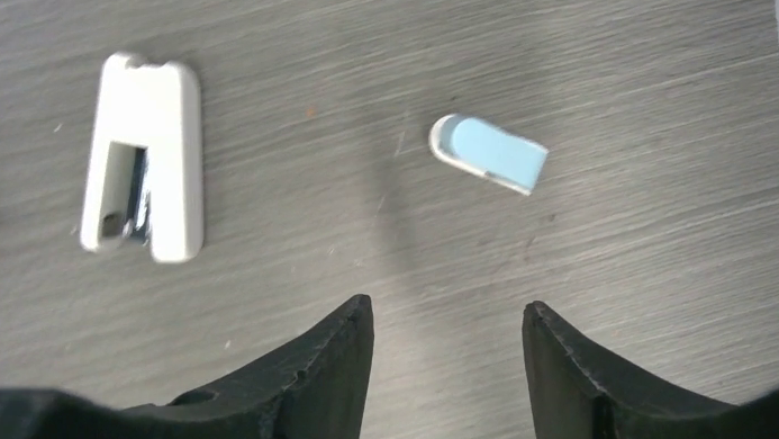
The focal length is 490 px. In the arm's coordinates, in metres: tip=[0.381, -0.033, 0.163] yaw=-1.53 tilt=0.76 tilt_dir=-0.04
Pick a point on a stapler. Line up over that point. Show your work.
Stapler: pixel (143, 154)
Going straight down, the gripper lands at: (430, 252)
Offset right in the picture ≈ -0.151 m
Offset up in the picture ≈ 0.056 m
Picture right, in the arm's axes = (cos(yaw), sin(yaw)) = (cos(-1.53), sin(-1.53)) = (0.041, -0.999)
Picture up, in the arm's axes = (-sin(yaw), cos(yaw)) = (0.999, 0.041)
Move = offset right · picture right + offset up · picture up = -0.151 · (0.041, -0.999) + 0.056 · (0.999, 0.041) = (0.050, 0.153) m
Goal = tip + move = (0.381, -0.033) + (0.050, 0.153) = (0.431, 0.120) m
Length of the move = √(0.050² + 0.153²) = 0.161 m
Already lined up (within 0.02 m)? 0.161 ≥ 0.02, so no
